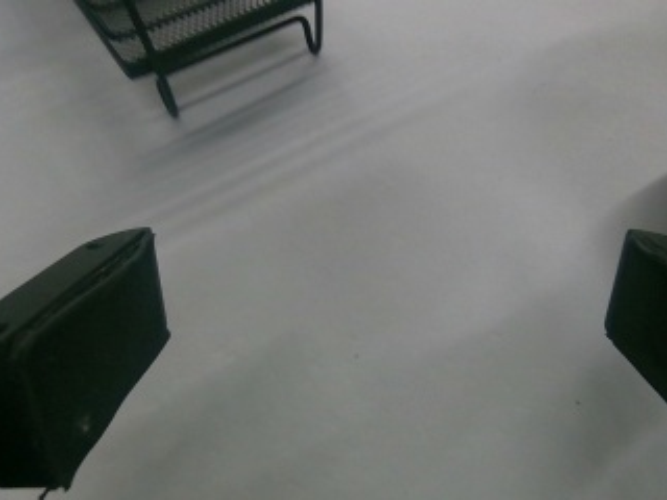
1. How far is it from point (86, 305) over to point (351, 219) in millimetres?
91 mm
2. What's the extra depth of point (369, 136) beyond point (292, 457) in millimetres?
52 mm
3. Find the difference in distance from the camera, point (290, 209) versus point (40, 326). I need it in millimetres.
90 mm
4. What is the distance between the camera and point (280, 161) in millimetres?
157 mm
